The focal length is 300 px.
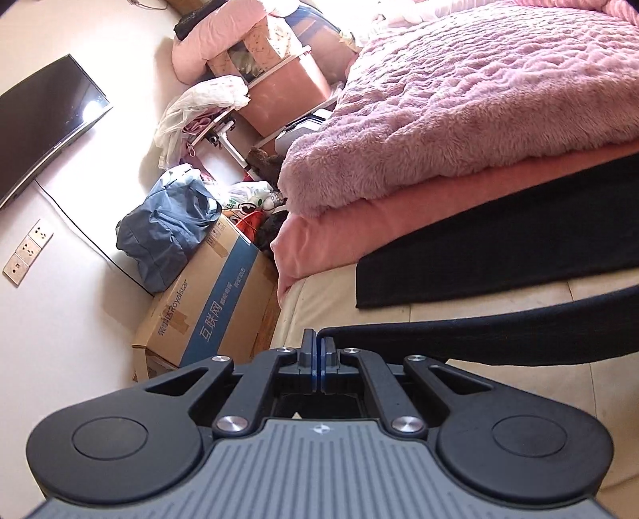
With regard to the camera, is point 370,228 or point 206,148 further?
point 206,148

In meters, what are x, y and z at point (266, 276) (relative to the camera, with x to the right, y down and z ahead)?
(-0.251, 0.053, 1.352)

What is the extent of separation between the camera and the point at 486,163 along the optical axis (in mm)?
349

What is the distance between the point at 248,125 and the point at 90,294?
1390 millimetres

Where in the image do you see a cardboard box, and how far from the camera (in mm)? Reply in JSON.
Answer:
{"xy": [211, 307], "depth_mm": 1075}

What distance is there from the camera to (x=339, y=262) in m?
0.483

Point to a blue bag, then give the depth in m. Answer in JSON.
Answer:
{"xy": [167, 227], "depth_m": 0.954}

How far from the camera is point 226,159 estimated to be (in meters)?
1.466

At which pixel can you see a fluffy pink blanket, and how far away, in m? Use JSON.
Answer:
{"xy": [479, 104], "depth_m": 0.333}

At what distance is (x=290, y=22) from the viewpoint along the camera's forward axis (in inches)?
55.84

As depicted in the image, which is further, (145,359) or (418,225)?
(145,359)

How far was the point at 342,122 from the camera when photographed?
54.3 cm

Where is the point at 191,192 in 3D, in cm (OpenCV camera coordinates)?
(-52.1, -29.3, 109.5)

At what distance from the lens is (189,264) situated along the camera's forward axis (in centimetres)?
103.5

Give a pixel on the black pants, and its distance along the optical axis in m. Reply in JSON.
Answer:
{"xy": [499, 243], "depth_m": 0.313}

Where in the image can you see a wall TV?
(43, 123)

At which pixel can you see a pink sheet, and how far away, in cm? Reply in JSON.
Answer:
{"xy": [359, 227], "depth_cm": 46.9}

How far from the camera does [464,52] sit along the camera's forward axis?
63.5 centimetres

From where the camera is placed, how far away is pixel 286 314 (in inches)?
18.94

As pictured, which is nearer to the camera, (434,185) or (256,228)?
(434,185)

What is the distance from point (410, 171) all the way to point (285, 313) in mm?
298

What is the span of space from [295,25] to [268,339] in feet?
6.140

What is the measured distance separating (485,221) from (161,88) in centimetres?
171.0
